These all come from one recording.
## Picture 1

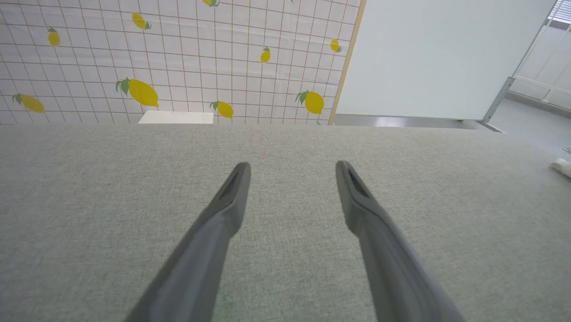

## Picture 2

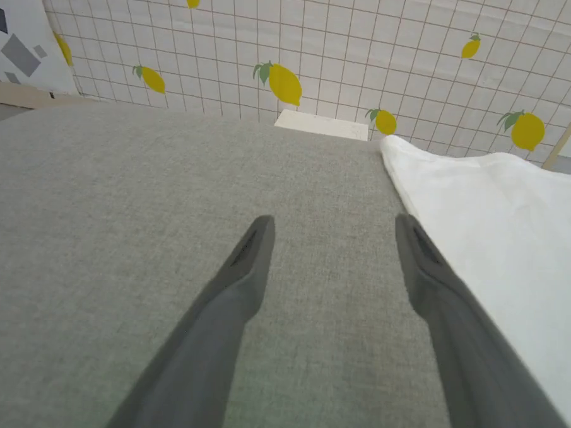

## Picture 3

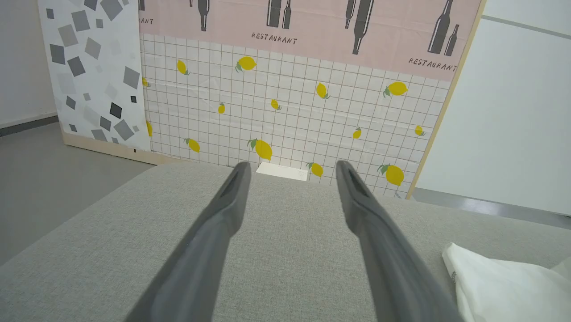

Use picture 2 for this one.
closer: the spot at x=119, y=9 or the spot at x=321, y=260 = the spot at x=321, y=260
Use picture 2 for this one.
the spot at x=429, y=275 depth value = 9.3 centimetres
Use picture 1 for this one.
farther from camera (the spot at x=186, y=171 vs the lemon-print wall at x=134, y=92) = the lemon-print wall at x=134, y=92
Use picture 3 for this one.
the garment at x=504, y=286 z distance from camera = 27.1 centimetres
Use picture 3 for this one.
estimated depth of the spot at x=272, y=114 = 95.5 centimetres
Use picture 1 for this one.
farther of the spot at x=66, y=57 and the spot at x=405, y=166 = the spot at x=66, y=57
